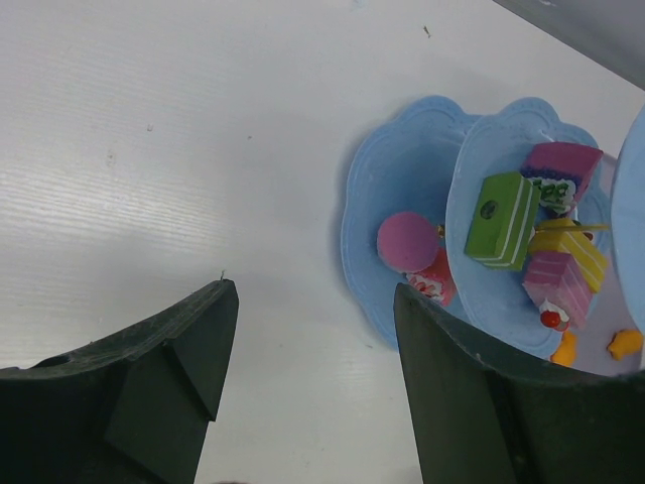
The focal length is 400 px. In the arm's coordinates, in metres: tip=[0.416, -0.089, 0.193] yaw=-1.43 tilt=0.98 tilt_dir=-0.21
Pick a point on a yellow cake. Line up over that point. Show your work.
Yellow cake: at (571, 242)
Going straight down, the gripper lands at: (218, 266)
Error right in the picture ≈ 0.245 m
Error up in the picture ≈ 0.020 m
Picture right, in the arm's axes = (cos(yaw), sin(yaw)) = (cos(-1.43), sin(-1.43)) = (0.140, -0.990)
Picture up, in the arm's axes = (-sin(yaw), cos(yaw)) = (0.990, 0.140)
Move = error right × picture right + error up × picture up = 0.245 × (0.140, -0.990) + 0.020 × (0.990, 0.140) = (0.054, -0.240) m
New position = tip + move = (0.416, -0.089) + (0.054, -0.240) = (0.470, -0.329) m
Length of the move = √(0.054² + (-0.240)²) = 0.246 m
Lined up before the move (within 0.02 m)? 0.246 ≥ 0.02, so no
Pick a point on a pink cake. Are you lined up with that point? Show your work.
Pink cake: at (554, 282)
Going straight down, the gripper lands at: (218, 266)
Error right in the picture ≈ 0.214 m
Error up in the picture ≈ -0.010 m
Picture right, in the arm's axes = (cos(yaw), sin(yaw)) = (cos(-1.43), sin(-1.43)) = (0.140, -0.990)
Picture up, in the arm's axes = (-sin(yaw), cos(yaw)) = (0.990, 0.140)
Move = error right × picture right + error up × picture up = 0.214 × (0.140, -0.990) + (-0.010) × (0.990, 0.140) = (0.020, -0.213) m
New position = tip + move = (0.416, -0.089) + (0.020, -0.213) = (0.436, -0.302) m
Length of the move = √(0.020² + (-0.213)²) = 0.214 m
Lined up (within 0.02 m)? 0.214 ≥ 0.02, so no
